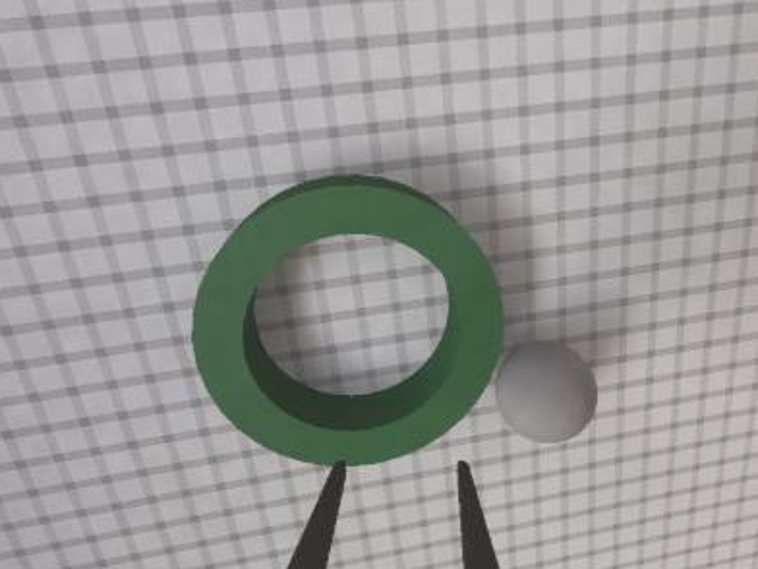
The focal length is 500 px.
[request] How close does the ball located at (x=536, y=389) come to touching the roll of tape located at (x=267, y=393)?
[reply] 0.6 centimetres
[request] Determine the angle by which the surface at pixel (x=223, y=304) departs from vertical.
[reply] 90°
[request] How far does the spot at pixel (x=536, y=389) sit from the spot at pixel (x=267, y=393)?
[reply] 9.7 centimetres
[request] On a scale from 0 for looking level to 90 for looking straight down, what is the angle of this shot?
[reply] 69°
